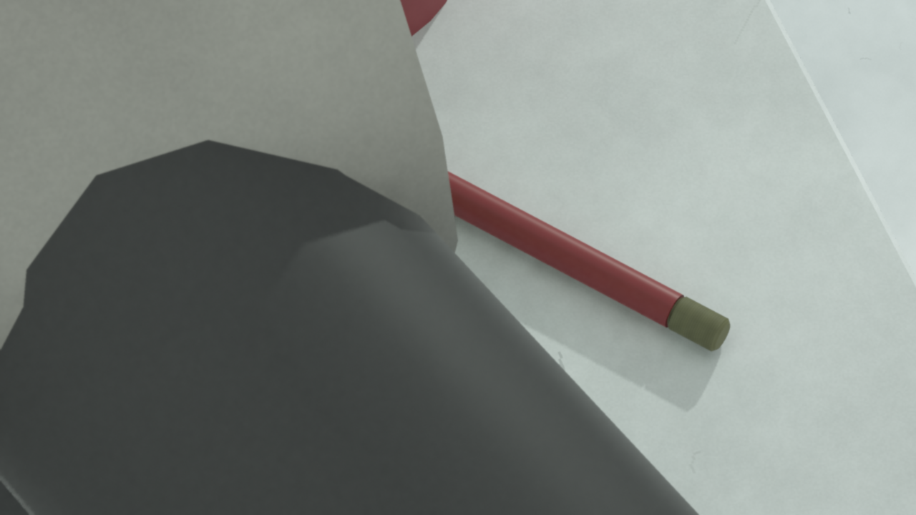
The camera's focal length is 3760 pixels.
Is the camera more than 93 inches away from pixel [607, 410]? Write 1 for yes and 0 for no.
0
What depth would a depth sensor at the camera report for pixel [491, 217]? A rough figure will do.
about 39 inches
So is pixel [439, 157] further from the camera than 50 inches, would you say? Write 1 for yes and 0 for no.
0
